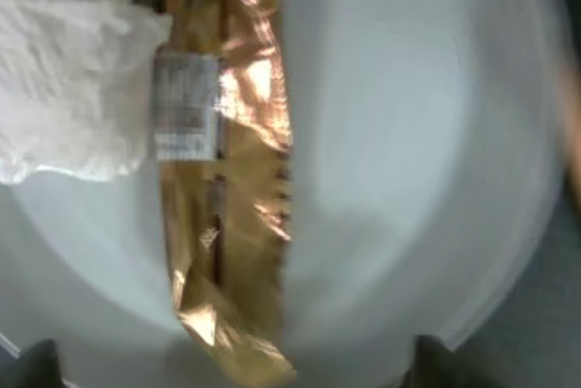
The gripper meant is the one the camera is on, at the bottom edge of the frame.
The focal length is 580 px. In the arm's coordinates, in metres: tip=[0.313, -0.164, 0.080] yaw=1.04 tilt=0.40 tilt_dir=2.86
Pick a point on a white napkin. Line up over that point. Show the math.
White napkin: at (38, 101)
Going straight down, the gripper lands at: (264, 266)
Offset right in the picture ≈ -0.051 m
Offset up in the picture ≈ 0.045 m
Picture right, in the arm's axes = (cos(yaw), sin(yaw)) = (cos(1.04), sin(1.04)) = (0.506, 0.862)
Picture up, in the arm's axes = (-sin(yaw), cos(yaw)) = (-0.862, 0.506)
Move = offset right × picture right + offset up × picture up = -0.051 × (0.506, 0.862) + 0.045 × (-0.862, 0.506) = (-0.065, -0.021) m
Goal = tip + move = (0.313, -0.164) + (-0.065, -0.021) = (0.248, -0.185) m
Length of the move = √((-0.065)² + (-0.021)²) = 0.068 m
Already lined up (within 0.02 m)? 0.068 ≥ 0.02, so no
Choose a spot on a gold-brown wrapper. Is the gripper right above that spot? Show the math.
Gold-brown wrapper: at (226, 192)
Going straight down, the gripper lands at: (264, 266)
Offset right in the picture ≈ -0.011 m
Offset up in the picture ≈ 0.021 m
Picture right, in the arm's axes = (cos(yaw), sin(yaw)) = (cos(1.04), sin(1.04)) = (0.506, 0.862)
Picture up, in the arm's axes = (-sin(yaw), cos(yaw)) = (-0.862, 0.506)
Move = offset right × picture right + offset up × picture up = -0.011 × (0.506, 0.862) + 0.021 × (-0.862, 0.506) = (-0.024, 0.001) m
Goal = tip + move = (0.313, -0.164) + (-0.024, 0.001) = (0.289, -0.163) m
Length of the move = √((-0.024)² + 0.001²) = 0.024 m
Lined up (within 0.02 m)? 0.024 ≥ 0.02, so no
